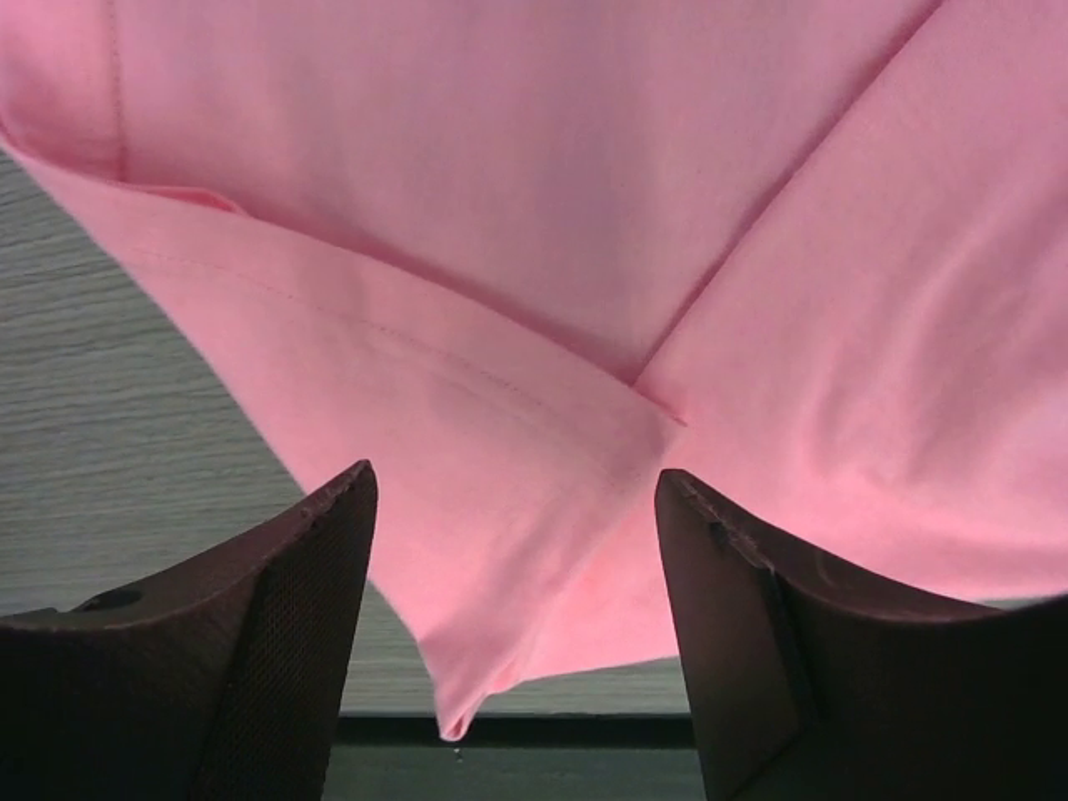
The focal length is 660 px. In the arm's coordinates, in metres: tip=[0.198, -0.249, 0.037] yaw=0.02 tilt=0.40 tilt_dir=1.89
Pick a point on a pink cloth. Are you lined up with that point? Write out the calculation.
Pink cloth: pixel (528, 254)
Spot straight below the gripper: (534, 425)
Offset right in the image ≈ -0.001 m
Offset up in the image ≈ 0.046 m
Image right, in the arm's axes = (cos(yaw), sin(yaw)) = (cos(0.02), sin(0.02)) = (1.000, 0.020)
Image up, in the arm's axes = (-sin(yaw), cos(yaw)) = (-0.020, 1.000)
Move = offset right · image right + offset up · image up = -0.001 · (1.000, 0.020) + 0.046 · (-0.020, 1.000) = (-0.002, 0.046) m
New position = tip + move = (0.198, -0.249) + (-0.002, 0.046) = (0.196, -0.203) m
Distance to move = √((-0.002)² + 0.046²) = 0.046 m
Lined up (within 0.02 m)? 0.046 ≥ 0.02, so no
